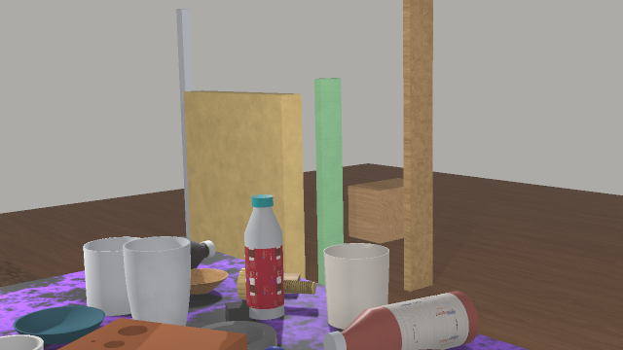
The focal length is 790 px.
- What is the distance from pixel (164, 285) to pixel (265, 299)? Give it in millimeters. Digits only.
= 163
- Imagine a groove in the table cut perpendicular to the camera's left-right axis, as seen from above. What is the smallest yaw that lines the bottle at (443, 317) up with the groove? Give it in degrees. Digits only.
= 61
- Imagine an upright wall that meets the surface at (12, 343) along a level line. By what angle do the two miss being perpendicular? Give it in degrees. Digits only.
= 82
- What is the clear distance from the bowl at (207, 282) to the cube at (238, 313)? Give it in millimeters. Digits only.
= 118
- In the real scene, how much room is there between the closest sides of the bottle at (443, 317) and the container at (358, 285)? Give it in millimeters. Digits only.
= 66
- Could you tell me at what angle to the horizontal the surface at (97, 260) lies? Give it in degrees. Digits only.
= 90
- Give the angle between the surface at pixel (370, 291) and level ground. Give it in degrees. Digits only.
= 88
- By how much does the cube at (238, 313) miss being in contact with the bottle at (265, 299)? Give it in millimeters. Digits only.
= 12
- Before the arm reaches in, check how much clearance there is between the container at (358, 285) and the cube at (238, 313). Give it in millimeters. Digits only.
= 105
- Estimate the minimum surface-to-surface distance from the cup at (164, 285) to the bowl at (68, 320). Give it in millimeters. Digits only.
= 40
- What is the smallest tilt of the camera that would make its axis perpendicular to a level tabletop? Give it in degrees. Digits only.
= 82
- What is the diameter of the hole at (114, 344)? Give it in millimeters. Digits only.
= 22
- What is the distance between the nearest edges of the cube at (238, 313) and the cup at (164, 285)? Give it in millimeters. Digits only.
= 54
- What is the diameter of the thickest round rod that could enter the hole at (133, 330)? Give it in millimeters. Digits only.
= 34
